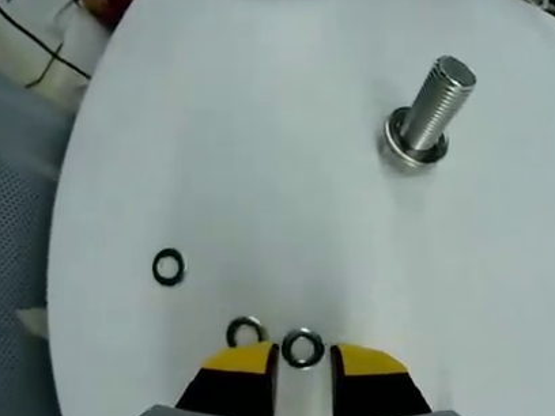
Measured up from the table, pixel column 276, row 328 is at 0.0 centimetres.
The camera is 13.6 centimetres above the table.
